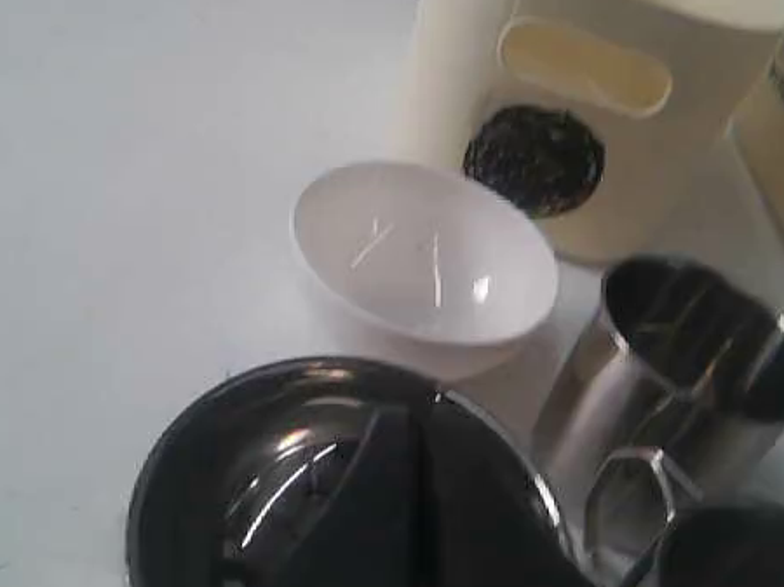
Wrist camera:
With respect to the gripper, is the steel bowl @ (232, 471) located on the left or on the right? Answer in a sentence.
I'm going with left.
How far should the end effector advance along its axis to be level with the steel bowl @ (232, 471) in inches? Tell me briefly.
Approx. 4 in.
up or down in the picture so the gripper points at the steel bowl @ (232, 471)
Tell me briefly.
Down in the wrist-cam view.
